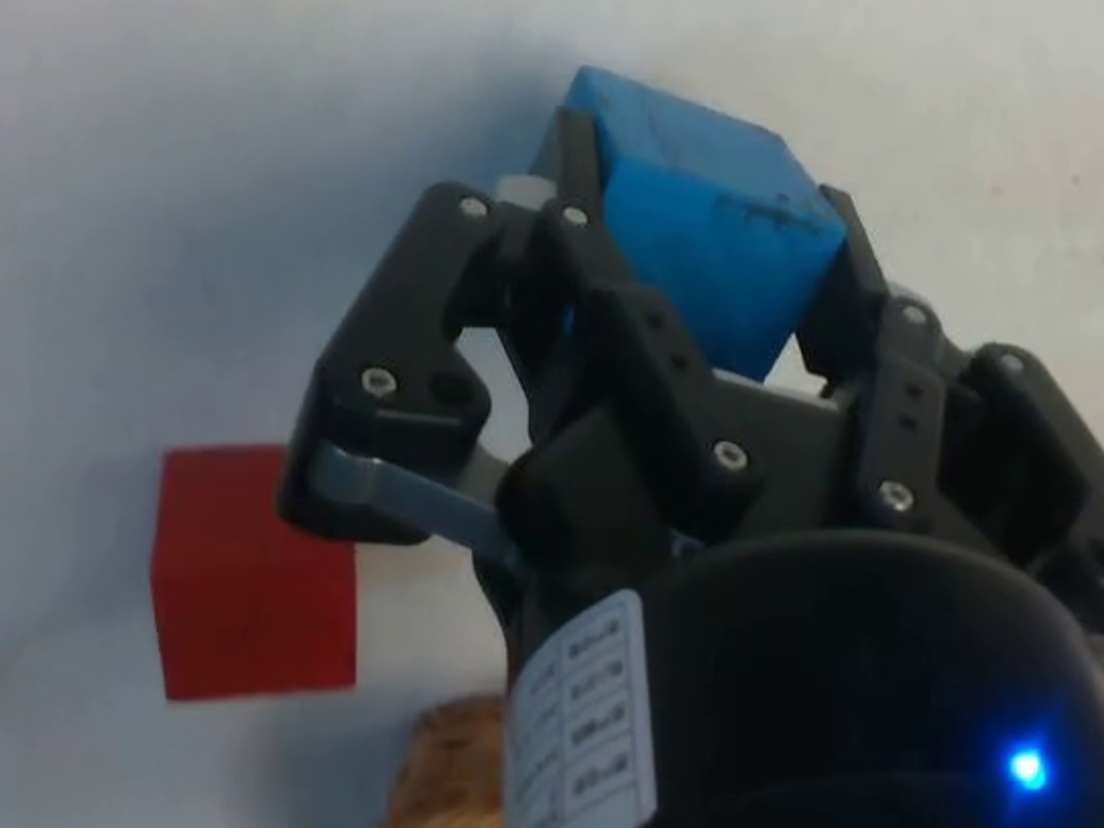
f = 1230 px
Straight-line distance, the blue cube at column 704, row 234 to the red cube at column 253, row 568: 6.0 inches.
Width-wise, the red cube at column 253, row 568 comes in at 1.9 inches.
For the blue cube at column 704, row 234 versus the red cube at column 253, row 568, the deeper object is the red cube.
